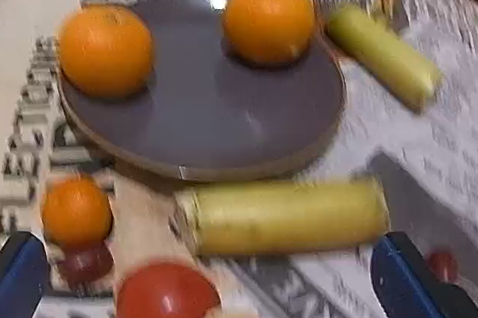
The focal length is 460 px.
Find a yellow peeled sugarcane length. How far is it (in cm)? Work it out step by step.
Pixel: (261, 217)
Edge pixels: (280, 181), (283, 252)
Apparent size = √((283 − 280)² + (252 − 181)²) = 71 px
Actual size ≈ 3.7 cm
Depth = focal length × actual size / apparent size = 460 × 3.7 / 71 = 24.0 cm
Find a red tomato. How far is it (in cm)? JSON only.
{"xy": [165, 298], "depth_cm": 18.0}
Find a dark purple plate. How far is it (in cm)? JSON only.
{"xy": [211, 118], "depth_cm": 29.8}
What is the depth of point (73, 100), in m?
0.277
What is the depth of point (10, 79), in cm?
31.2
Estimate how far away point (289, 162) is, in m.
0.257
